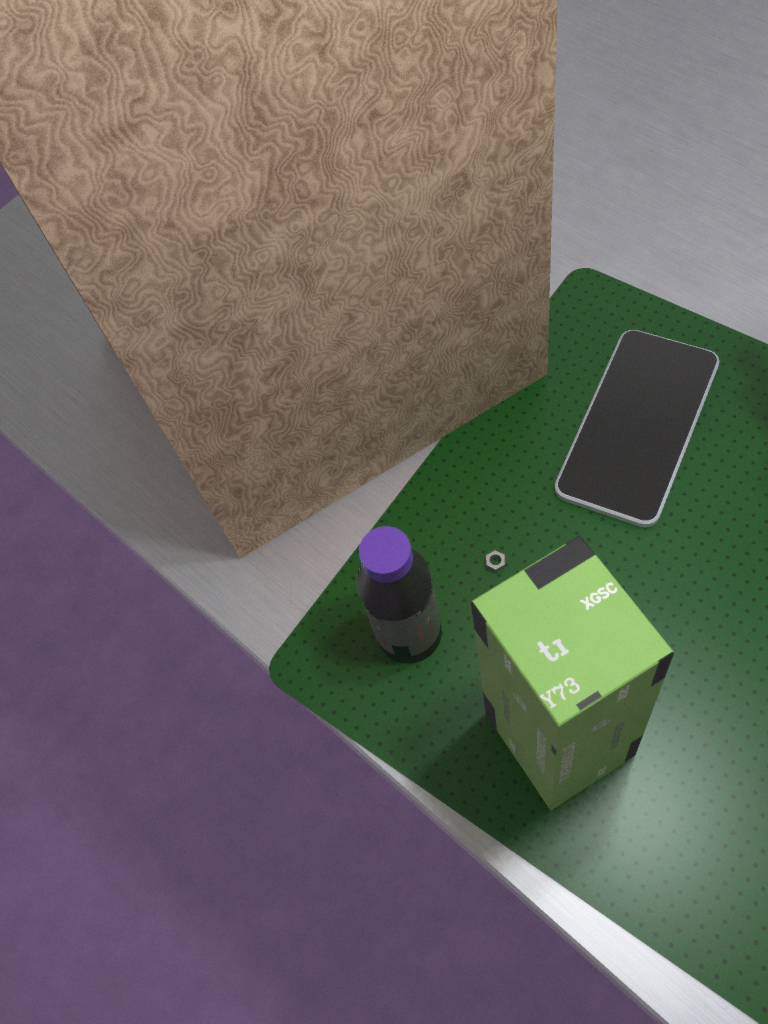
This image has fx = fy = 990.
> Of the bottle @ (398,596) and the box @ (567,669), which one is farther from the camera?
bottle
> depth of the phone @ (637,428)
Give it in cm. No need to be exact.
73
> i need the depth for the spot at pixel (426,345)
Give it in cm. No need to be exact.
65
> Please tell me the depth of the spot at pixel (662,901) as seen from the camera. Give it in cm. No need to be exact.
59
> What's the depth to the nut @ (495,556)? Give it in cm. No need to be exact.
70
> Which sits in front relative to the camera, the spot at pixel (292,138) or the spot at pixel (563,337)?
spot at pixel (292,138)
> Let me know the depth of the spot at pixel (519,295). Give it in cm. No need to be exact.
67
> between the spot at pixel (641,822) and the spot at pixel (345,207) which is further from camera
spot at pixel (641,822)
